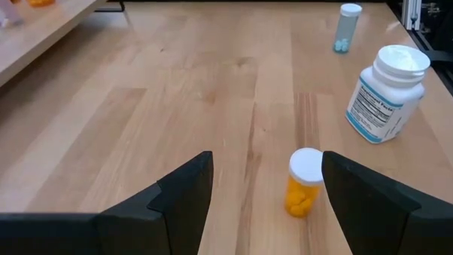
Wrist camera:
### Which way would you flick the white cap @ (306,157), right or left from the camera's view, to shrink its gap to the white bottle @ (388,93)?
right

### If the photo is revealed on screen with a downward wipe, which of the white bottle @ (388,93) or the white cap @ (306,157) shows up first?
the white bottle

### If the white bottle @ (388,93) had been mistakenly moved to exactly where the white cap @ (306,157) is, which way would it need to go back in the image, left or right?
right

